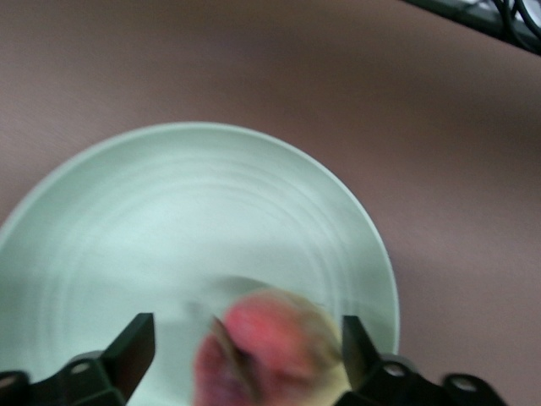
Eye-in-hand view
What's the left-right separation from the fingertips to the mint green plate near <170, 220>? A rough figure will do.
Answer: left by 5 cm
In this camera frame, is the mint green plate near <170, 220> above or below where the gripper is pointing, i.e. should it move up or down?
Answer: up
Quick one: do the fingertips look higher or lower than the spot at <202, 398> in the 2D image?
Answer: higher
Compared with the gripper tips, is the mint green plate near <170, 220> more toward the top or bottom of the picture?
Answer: top
